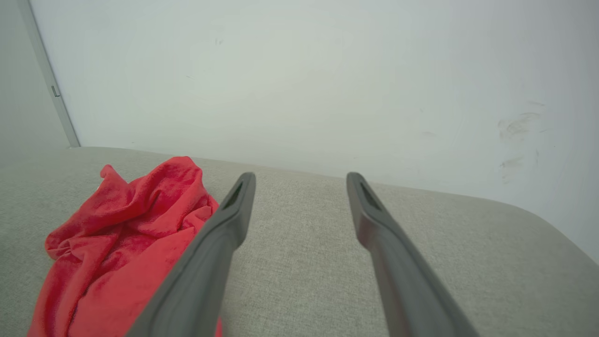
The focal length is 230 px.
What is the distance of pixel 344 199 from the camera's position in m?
0.375

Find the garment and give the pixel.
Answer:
(121,243)

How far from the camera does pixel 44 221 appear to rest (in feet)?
0.943

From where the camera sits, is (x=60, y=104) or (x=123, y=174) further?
(x=60, y=104)

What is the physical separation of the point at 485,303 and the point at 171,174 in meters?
0.389

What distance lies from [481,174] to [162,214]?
687 millimetres

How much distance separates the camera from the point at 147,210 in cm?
27.4

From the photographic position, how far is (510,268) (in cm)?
25.9

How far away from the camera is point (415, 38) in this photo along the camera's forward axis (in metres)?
0.480

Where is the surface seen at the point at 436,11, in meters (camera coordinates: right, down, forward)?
(0.285, -0.318, 0.454)

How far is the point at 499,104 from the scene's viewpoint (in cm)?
49.2

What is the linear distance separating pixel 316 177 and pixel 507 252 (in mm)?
310

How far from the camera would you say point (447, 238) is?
30.3 centimetres

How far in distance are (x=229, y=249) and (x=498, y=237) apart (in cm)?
39.2

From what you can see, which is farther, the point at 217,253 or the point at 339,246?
the point at 339,246

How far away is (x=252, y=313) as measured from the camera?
19.9 centimetres

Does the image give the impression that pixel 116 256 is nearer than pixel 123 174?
Yes

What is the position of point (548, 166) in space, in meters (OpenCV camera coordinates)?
(0.601, 0.002, 0.516)
